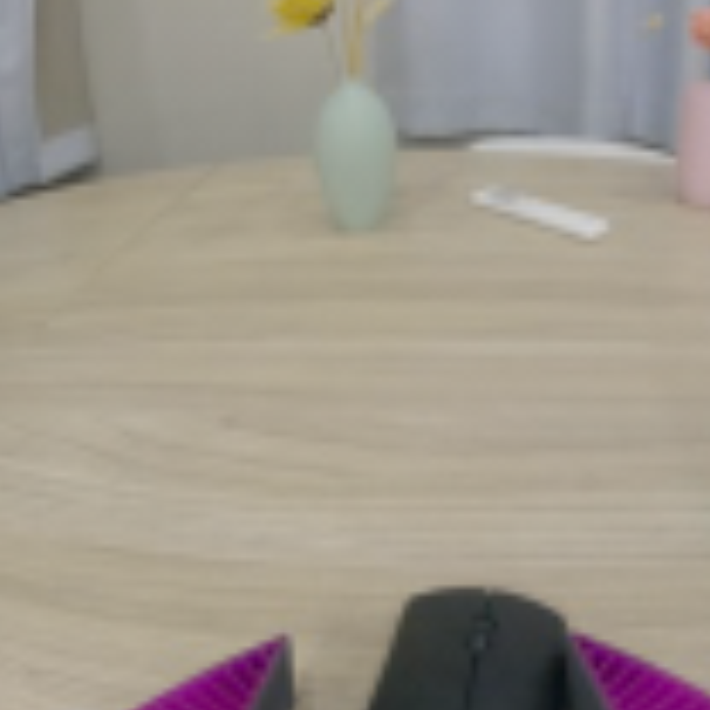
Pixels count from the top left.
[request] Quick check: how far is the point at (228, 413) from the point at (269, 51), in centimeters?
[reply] Around 102.2 cm, point to point.
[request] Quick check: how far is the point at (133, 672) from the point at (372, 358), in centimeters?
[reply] Around 22.1 cm, point to point.
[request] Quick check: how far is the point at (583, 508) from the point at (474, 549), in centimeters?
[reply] Around 5.4 cm, point to point.
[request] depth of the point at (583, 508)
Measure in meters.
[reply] Looks like 0.239 m.
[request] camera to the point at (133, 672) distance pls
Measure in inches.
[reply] Depth: 7.5 in.
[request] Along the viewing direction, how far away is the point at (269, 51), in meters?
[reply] Around 1.099 m.
